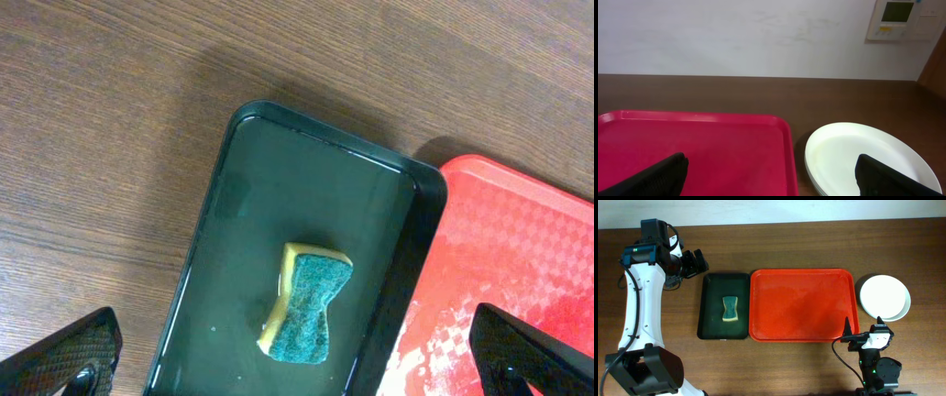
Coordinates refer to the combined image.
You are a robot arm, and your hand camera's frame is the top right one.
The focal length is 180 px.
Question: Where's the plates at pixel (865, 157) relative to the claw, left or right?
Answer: Right.

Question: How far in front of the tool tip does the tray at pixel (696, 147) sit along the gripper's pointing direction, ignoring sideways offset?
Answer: 18 centimetres.

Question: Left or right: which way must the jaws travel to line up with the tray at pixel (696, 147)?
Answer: Left.

